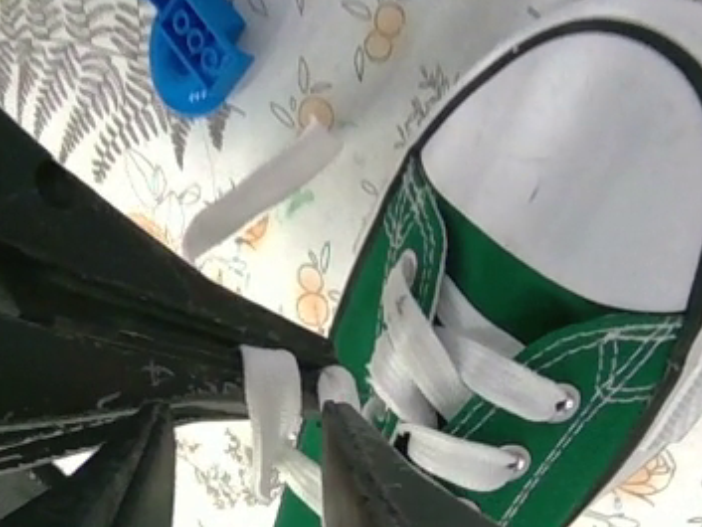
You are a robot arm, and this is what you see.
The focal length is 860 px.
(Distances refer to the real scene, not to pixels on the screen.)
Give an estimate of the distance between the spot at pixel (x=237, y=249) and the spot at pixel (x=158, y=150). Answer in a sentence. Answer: Taking depth into account, the spot at pixel (x=237, y=249) and the spot at pixel (x=158, y=150) are 1.9 inches apart.
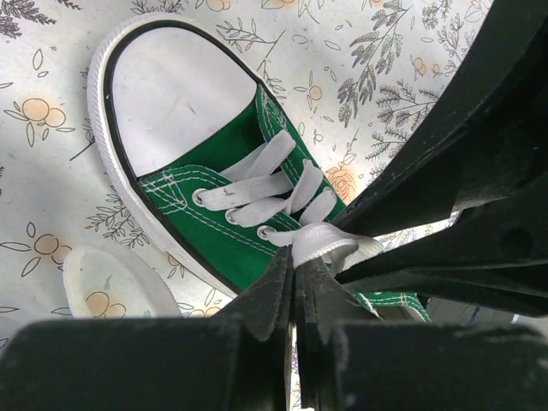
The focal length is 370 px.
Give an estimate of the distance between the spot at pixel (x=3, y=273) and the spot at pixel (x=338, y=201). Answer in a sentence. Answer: Taking depth into account, the spot at pixel (x=3, y=273) and the spot at pixel (x=338, y=201) are 6.1 inches apart.
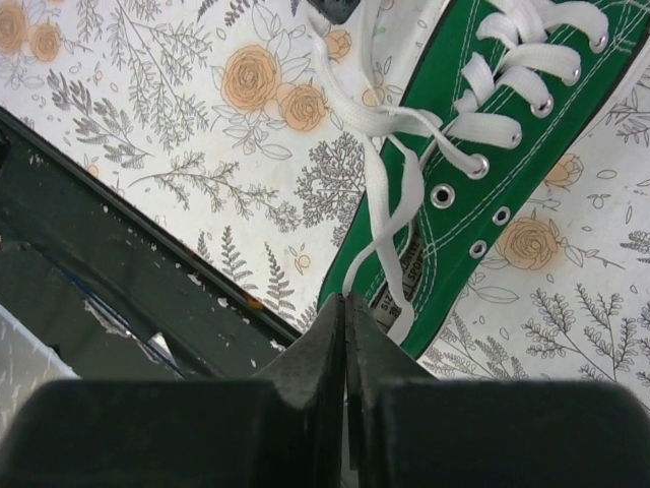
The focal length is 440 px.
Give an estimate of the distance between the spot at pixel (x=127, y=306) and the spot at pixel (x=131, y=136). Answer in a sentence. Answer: Taking depth into account, the spot at pixel (x=127, y=306) and the spot at pixel (x=131, y=136) are 4.6 inches apart.
